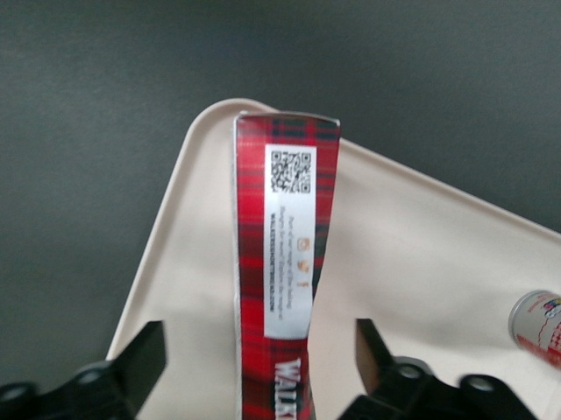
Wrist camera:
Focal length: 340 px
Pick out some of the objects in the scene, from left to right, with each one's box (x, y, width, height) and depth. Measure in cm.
- beige plastic tray: [108, 100, 453, 320]; 25.5 cm
- white and red can: [509, 290, 52, 79]; 25.1 cm

